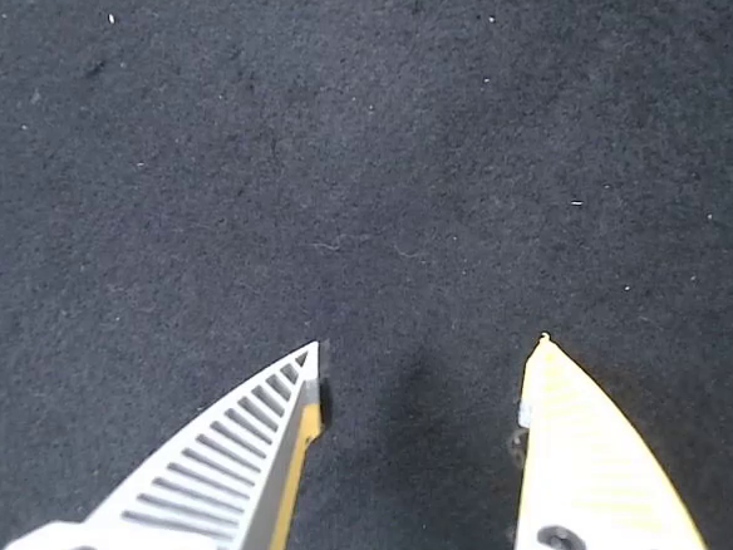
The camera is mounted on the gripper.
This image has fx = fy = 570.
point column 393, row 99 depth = 15.7 cm
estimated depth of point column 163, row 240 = 15.5 cm
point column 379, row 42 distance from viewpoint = 16.0 cm
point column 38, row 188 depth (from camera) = 16.0 cm
